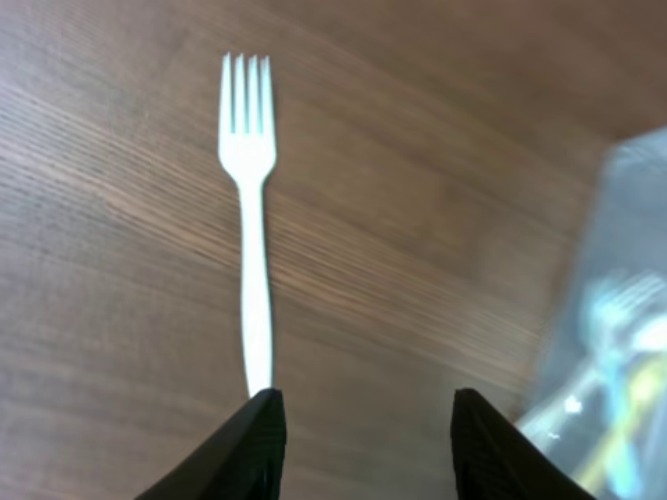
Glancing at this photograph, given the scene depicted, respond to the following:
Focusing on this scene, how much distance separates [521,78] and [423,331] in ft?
0.588

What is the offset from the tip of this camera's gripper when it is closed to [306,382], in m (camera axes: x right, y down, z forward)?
(-0.022, 0.038, 0.151)

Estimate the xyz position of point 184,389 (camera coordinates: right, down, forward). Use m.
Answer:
(-0.073, 0.069, 0.230)

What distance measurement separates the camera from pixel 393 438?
0.258 meters

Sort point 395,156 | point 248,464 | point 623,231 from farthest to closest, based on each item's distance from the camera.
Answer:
point 623,231, point 395,156, point 248,464

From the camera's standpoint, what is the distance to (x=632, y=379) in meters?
0.308

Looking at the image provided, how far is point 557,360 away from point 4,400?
0.307 metres

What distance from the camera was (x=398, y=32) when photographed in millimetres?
267

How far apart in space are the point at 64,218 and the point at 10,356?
65mm

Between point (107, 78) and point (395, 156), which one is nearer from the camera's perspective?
point (107, 78)

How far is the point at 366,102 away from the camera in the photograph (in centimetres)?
26.0

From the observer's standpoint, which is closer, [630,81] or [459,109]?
[459,109]

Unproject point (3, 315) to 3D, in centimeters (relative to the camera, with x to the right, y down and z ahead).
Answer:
(-14.6, 2.9, 21.2)

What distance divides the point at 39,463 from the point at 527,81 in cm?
34.4

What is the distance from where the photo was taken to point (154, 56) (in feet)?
0.761

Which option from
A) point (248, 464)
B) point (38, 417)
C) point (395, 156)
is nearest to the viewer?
point (248, 464)

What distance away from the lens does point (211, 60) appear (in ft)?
0.784

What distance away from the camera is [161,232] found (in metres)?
0.230

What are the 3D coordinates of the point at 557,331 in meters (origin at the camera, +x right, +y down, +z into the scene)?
(0.152, 0.055, 0.291)

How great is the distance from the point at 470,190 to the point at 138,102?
0.190 metres

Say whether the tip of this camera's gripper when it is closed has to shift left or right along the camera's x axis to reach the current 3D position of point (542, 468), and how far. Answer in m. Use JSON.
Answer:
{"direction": "right", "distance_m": 0.021}

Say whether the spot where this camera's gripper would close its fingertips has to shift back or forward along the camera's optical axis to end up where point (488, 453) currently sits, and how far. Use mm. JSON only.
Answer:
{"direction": "back", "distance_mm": 29}

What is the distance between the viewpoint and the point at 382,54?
26.4 cm

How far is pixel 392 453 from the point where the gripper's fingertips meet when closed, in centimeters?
18.5

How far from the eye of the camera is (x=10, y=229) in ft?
0.701

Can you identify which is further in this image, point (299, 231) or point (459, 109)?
point (459, 109)

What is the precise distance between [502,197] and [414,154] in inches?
2.61
